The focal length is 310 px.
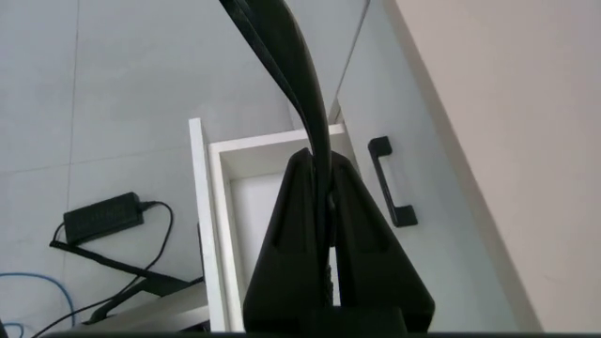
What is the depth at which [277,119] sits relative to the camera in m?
1.016

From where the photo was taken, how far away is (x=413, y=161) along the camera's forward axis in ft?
1.008

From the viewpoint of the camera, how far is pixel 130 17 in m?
1.180

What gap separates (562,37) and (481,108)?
0.384 feet

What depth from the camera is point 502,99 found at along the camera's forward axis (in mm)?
221

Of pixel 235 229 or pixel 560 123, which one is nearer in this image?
pixel 560 123

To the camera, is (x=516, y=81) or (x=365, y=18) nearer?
(x=516, y=81)

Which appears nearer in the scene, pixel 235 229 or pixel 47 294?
pixel 235 229

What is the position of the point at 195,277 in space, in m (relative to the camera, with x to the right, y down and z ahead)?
(-0.293, 0.311, 0.877)

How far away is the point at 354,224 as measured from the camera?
0.089 m

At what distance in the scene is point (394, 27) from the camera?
267 mm

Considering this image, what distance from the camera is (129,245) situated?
91.1cm

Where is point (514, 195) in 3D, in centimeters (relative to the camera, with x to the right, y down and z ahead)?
(14.0, 1.7, 19.3)

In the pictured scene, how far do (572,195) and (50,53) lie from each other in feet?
5.035

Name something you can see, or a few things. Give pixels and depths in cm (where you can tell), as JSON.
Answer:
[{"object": "black spoon", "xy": [281, 47]}, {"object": "open white drawer", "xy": [200, 207], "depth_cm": 41.6}]

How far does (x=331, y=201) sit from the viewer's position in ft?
0.337

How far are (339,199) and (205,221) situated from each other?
1.142 feet

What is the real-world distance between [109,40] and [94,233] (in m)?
0.736
